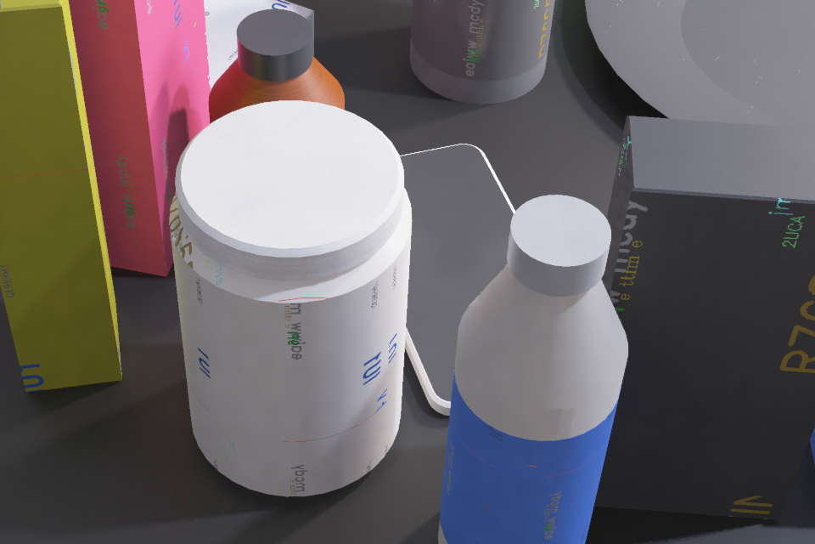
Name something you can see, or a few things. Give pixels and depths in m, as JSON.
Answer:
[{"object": "jar", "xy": [292, 294], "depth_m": 0.480}, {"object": "bottle", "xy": [535, 385], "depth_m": 0.451}]

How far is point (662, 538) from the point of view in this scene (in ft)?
1.84

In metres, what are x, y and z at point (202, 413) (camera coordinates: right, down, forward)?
(-0.077, 0.053, 0.549)

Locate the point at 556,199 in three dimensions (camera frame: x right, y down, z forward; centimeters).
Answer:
(4.5, -2.2, 44.5)

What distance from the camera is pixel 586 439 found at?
0.47 m

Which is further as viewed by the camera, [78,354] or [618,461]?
[78,354]

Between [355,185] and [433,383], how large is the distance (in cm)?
13.3

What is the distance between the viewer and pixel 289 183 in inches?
19.27

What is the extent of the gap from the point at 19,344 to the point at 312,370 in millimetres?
137

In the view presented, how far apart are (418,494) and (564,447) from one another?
4.48 inches

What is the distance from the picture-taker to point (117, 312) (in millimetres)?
628

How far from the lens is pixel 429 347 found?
24.03 inches

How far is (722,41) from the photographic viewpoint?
76.8cm

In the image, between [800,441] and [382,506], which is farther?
[382,506]

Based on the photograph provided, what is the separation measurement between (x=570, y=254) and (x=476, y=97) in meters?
0.31

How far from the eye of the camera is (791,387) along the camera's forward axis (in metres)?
0.51

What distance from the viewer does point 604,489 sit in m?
0.56

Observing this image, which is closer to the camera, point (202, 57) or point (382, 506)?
point (382, 506)
